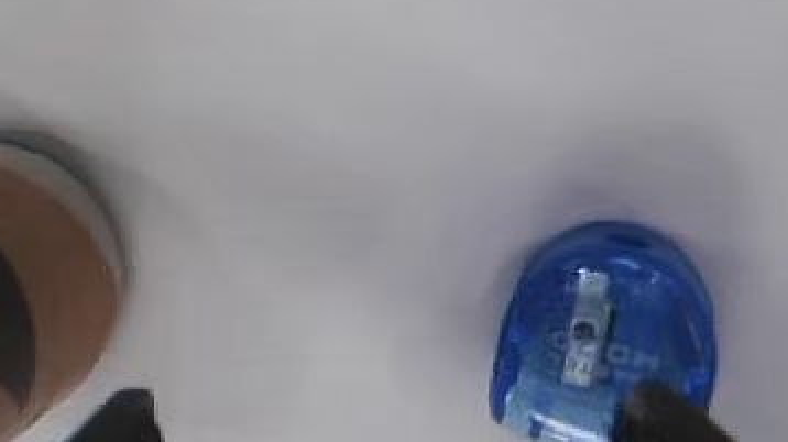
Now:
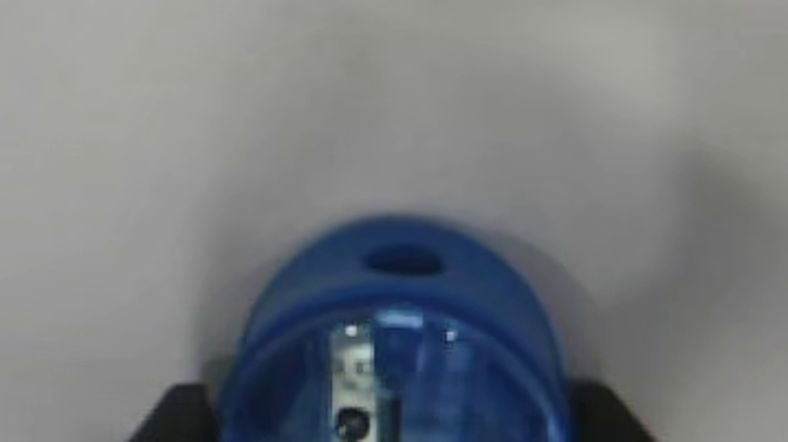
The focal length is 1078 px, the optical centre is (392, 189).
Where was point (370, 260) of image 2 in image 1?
[607, 237]
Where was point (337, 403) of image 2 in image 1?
[576, 319]
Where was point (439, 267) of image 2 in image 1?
[646, 245]
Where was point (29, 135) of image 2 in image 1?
[402, 161]
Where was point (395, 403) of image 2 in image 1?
[612, 315]
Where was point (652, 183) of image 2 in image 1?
[773, 199]
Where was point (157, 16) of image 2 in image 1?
[484, 95]
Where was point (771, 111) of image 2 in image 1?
out of view
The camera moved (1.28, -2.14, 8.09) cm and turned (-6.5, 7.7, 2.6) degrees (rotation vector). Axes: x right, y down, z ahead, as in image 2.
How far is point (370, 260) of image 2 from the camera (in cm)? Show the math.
Match in image 1: (607, 237)
Lens distortion: small
With the camera's turn undone = (607, 237) rotated by (6.5, -7.7, -2.6) degrees = (459, 108)
Disparity in y = 108 − 260 = -152 px
Pixels from centre = 108 − 189 = -81 px
Depth = (focal length × move down − pixels from centre × move ahead) ÷ disparity = (1078 × (-2.14) − (-81) × 8.09) ÷ (-152) = (-2306.92 − (-655.29)) ÷ (-152) = -1651.63 ÷ (-152) = 10.9 cm
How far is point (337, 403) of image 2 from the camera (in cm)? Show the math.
Match in image 1: (576, 319)
Lens distortion: small
With the camera's turn undone = (576, 319) rotated by (6.5, -7.7, -2.6) degrees = (431, 190)
Disparity in y = 190 − 403 = -213 px
Pixels from centre = 190 − 189 = 1 px
Depth = (focal length × move down − pixels from centre × move ahead) ÷ disparity = (1078 × (-2.14) − 1 × 8.09) ÷ (-213) = (-2306.92 − 8.09) ÷ (-213) = -2315.01 ÷ (-213) = 10.9 cm
